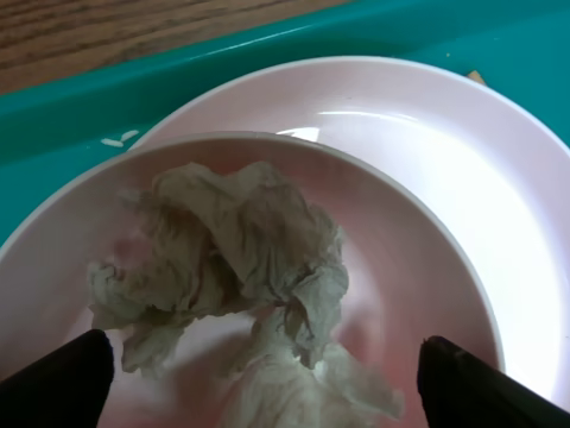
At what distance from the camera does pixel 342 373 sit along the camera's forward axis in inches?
4.25

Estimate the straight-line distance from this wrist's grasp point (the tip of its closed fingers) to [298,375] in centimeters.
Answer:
2.2

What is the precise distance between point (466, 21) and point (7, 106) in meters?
0.146

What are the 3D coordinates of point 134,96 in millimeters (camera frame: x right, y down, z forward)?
(-46, -36, 117)

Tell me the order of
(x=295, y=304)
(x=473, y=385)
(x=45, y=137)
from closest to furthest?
(x=473, y=385) < (x=295, y=304) < (x=45, y=137)

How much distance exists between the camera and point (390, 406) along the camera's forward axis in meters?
0.105

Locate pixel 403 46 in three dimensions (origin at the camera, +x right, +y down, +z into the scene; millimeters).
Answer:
(40, -56, 131)

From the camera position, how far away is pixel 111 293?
9.1cm

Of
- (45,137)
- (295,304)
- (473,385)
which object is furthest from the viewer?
(45,137)

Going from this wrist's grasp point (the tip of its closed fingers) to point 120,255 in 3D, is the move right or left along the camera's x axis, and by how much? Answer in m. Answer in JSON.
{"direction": "left", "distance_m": 0.035}

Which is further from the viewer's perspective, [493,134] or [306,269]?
[493,134]

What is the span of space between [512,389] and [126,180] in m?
0.085

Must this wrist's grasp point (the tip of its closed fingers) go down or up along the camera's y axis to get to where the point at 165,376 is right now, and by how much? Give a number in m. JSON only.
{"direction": "down", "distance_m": 0.018}

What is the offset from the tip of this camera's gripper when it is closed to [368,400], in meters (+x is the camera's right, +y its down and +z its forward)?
(0.028, 0.017, 0.011)

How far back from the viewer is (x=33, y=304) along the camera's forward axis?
8.8cm

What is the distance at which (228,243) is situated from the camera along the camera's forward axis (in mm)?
86

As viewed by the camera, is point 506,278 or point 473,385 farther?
point 506,278

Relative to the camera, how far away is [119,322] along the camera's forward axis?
0.096m

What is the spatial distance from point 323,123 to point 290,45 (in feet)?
0.085

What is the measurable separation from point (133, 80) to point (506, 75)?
12.6cm

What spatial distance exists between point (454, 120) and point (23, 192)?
0.137 meters

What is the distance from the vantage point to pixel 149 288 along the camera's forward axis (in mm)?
91

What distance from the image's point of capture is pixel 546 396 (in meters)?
0.138

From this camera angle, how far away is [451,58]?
0.443ft

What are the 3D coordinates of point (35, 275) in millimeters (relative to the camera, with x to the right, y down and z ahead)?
(-57, 14, 84)

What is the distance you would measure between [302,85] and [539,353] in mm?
123

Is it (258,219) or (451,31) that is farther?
(451,31)
